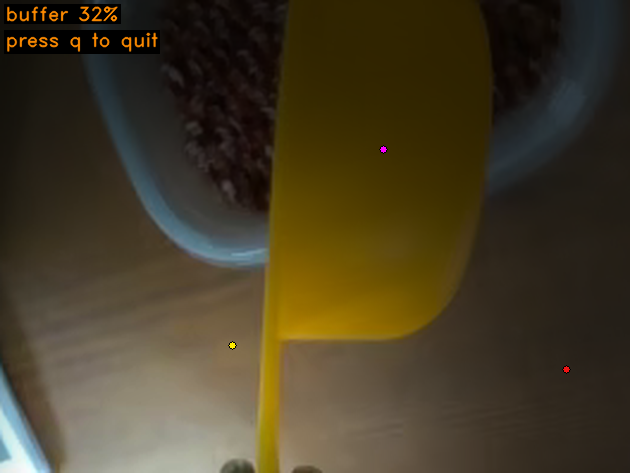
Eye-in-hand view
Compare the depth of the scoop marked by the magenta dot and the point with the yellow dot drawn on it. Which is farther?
the point with the yellow dot drawn on it
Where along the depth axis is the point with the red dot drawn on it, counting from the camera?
approximately 28.8 cm
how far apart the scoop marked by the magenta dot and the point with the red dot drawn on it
approximately 21.1 cm
